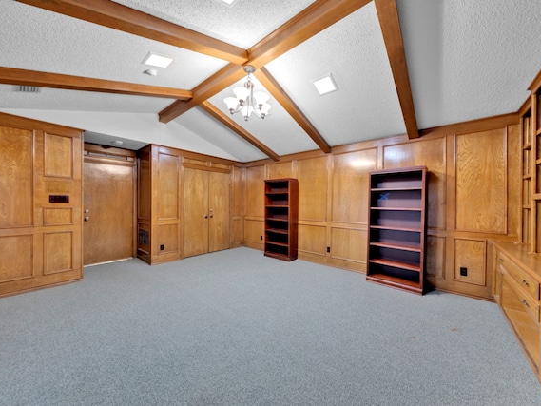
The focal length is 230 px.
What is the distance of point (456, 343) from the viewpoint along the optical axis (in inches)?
80.0

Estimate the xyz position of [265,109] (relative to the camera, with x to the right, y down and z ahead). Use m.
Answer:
(-0.06, -1.19, 2.95)

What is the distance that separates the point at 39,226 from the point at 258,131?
375 cm

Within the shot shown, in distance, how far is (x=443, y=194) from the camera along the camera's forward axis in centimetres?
331

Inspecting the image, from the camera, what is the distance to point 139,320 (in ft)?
8.04

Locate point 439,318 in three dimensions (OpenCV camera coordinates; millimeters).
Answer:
(1845, 1250, 2482)

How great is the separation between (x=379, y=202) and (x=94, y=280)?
481cm

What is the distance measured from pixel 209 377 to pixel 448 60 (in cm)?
350

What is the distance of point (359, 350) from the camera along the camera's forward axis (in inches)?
76.8

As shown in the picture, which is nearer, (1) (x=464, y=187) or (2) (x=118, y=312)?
(2) (x=118, y=312)

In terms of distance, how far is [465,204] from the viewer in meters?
3.15

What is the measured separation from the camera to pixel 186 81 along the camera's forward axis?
125 inches

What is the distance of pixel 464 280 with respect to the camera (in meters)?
3.11

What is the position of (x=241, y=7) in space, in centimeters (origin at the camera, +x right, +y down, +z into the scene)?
(-24, -166, 196)

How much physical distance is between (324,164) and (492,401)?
387 centimetres

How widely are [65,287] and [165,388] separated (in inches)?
117

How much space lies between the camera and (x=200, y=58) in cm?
265

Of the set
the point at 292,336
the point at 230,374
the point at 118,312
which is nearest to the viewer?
the point at 230,374

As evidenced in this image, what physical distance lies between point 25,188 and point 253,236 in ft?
14.1

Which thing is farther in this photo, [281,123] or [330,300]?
[281,123]

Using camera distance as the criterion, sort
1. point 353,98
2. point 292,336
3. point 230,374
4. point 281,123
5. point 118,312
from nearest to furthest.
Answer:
point 230,374, point 292,336, point 118,312, point 353,98, point 281,123

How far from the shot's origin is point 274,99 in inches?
141

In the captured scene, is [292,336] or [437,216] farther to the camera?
[437,216]
